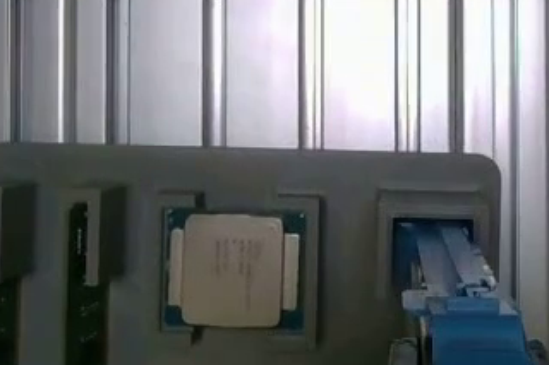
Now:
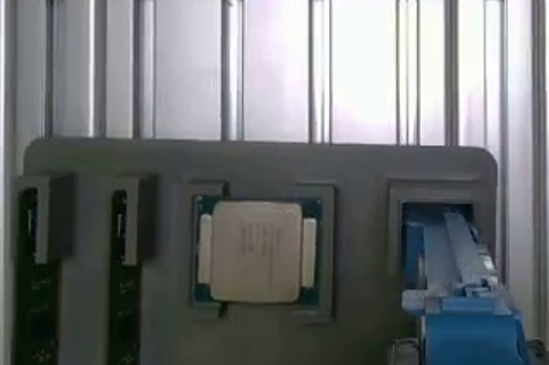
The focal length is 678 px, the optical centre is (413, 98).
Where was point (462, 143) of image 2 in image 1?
[466, 148]
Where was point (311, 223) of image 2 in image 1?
[293, 239]
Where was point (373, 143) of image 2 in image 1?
[365, 149]
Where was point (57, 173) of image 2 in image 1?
[13, 184]
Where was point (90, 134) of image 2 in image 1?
[58, 139]
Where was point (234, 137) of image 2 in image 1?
[216, 143]
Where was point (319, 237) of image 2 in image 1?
[303, 254]
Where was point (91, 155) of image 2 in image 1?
[53, 163]
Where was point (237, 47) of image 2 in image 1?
[219, 43]
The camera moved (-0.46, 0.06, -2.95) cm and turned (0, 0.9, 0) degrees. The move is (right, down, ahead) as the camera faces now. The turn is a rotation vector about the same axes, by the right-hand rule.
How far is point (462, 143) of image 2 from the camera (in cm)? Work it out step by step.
Match in image 1: (466, 148)
Lens distortion: small
With the camera's turn undone = (466, 148) rotated by (0, -0.9, 0) degrees = (455, 148)
Disparity in x = 455 − 462 = -7 px, too small to triangulate
Depth ≈ 30.8 cm
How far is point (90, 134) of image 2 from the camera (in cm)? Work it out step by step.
Match in image 1: (58, 139)
Lens distortion: small
With the camera's turn undone = (58, 139) rotated by (0, -0.9, 0) degrees = (44, 139)
Disparity in x = 44 − 90 = -46 px
Pixels from centre = 44 − 413 = -369 px
Depth = (focal length × move right − pixels from centre × move ahead) / disparity = (678 × (-0.46) − (-369) × (-2.95)) / (-46) = (-311.88 − 1088.55) / (-46) = -1400.43 / (-46) = 30.4 cm
